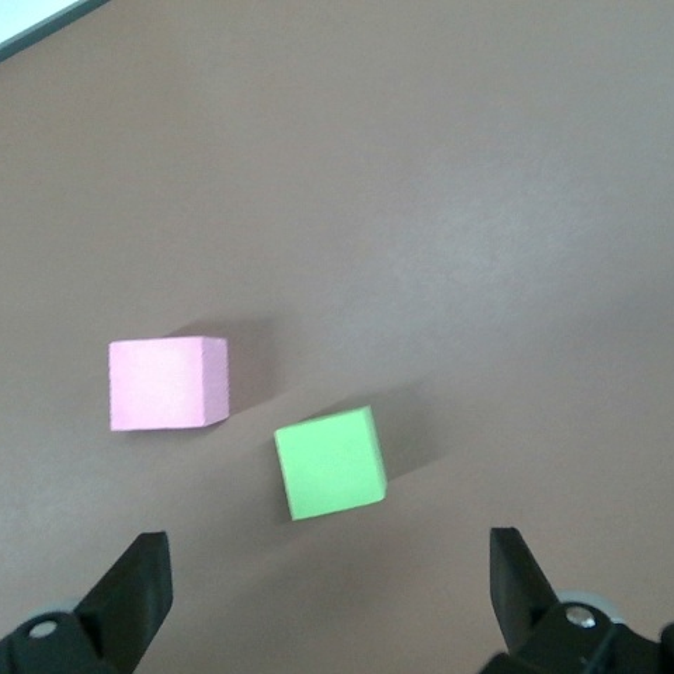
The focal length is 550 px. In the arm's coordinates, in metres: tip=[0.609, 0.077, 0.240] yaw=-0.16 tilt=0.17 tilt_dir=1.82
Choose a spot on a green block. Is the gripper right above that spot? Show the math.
Green block: at (332, 464)
Where the gripper would land: (368, 444)
Offset right in the image ≈ -0.023 m
Offset up in the image ≈ -0.013 m
Image right, in the arm's axes = (cos(yaw), sin(yaw)) = (cos(-0.16), sin(-0.16)) = (0.987, -0.159)
Image up, in the arm's axes = (-sin(yaw), cos(yaw)) = (0.159, 0.987)
Move = offset right · image right + offset up · image up = -0.023 · (0.987, -0.159) + (-0.013) · (0.159, 0.987) = (-0.025, -0.009) m
Target = tip + move = (0.609, 0.077) + (-0.025, -0.009) = (0.584, 0.068) m
Distance to move = √((-0.025)² + (-0.009)²) = 0.027 m
Lined up (within 0.02 m)? 0.027 ≥ 0.02, so no
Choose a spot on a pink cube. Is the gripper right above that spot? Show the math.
Pink cube: at (166, 382)
Where the gripper would land: (368, 444)
Offset right in the image ≈ -0.132 m
Offset up in the image ≈ 0.040 m
Image right, in the arm's axes = (cos(yaw), sin(yaw)) = (cos(-0.16), sin(-0.16)) = (0.987, -0.159)
Image up, in the arm's axes = (-sin(yaw), cos(yaw)) = (0.159, 0.987)
Move = offset right · image right + offset up · image up = -0.132 · (0.987, -0.159) + 0.040 · (0.159, 0.987) = (-0.124, 0.060) m
Target = tip + move = (0.609, 0.077) + (-0.124, 0.060) = (0.485, 0.137) m
Distance to move = √((-0.124)² + 0.060²) = 0.138 m
Lined up (within 0.02 m)? 0.138 ≥ 0.02, so no
